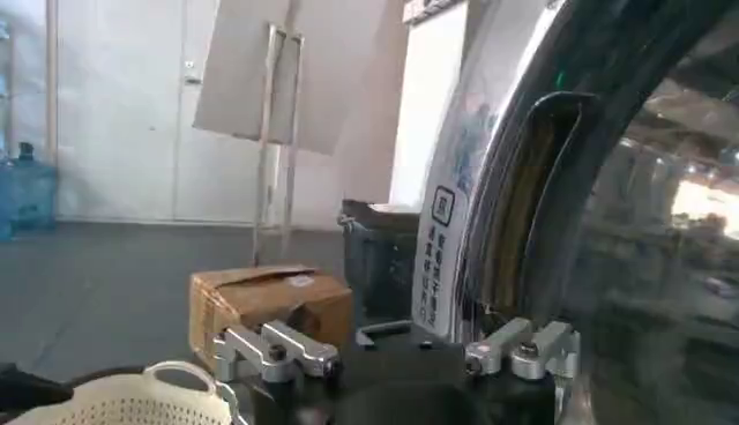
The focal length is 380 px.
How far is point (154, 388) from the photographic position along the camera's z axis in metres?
0.54

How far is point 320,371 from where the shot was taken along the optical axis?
0.13 m

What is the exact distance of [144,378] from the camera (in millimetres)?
541
